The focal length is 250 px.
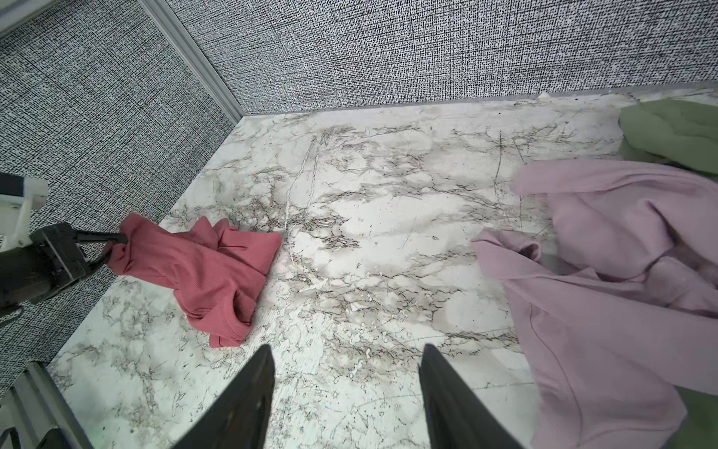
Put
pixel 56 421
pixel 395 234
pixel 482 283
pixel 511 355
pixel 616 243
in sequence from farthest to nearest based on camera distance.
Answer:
pixel 56 421 > pixel 395 234 > pixel 482 283 > pixel 511 355 > pixel 616 243

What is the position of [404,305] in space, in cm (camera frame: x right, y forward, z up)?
(7.0, 32.1, -10.7)

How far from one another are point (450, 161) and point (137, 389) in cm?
60.3

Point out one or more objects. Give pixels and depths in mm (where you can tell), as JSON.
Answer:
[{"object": "pale pink cloth", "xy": [602, 291], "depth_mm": 208}, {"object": "olive green cloth", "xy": [672, 132]}]

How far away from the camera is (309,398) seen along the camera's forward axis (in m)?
0.30

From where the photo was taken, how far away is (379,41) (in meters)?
0.48

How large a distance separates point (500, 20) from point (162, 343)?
74.2 cm

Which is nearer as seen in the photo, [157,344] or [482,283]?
[482,283]

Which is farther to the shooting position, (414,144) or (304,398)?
(414,144)

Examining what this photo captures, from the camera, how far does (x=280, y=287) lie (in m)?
0.40

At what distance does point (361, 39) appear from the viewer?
0.49m

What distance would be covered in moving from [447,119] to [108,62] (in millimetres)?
745

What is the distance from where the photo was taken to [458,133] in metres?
0.44

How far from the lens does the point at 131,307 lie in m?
0.50

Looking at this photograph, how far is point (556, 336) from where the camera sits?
0.761 ft

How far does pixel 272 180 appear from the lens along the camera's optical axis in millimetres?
559

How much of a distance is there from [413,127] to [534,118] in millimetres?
193

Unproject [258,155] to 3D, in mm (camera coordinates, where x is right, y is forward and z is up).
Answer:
(-230, 638, 145)
